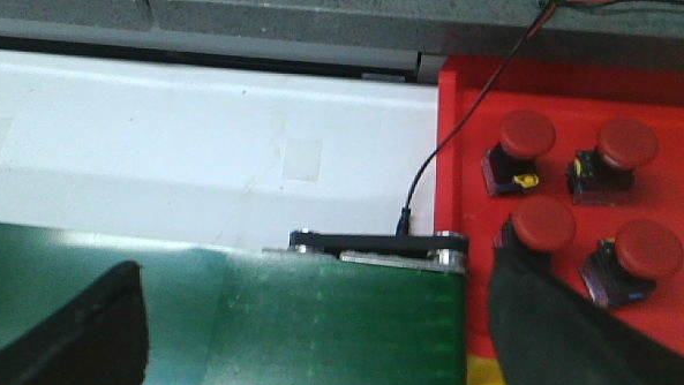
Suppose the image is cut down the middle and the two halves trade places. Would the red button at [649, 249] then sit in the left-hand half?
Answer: yes
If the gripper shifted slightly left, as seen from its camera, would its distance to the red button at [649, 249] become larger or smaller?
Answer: larger
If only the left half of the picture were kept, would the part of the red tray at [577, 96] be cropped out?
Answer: yes
